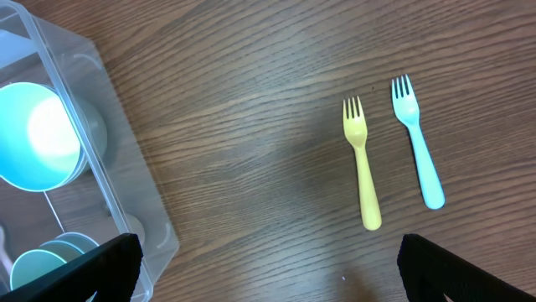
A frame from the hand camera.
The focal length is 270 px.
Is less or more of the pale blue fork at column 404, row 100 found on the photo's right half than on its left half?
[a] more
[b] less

a

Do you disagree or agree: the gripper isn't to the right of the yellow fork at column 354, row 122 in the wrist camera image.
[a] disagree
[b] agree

b

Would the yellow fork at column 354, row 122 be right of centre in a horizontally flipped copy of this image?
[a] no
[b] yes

a

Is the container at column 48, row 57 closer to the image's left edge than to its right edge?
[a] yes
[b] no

a

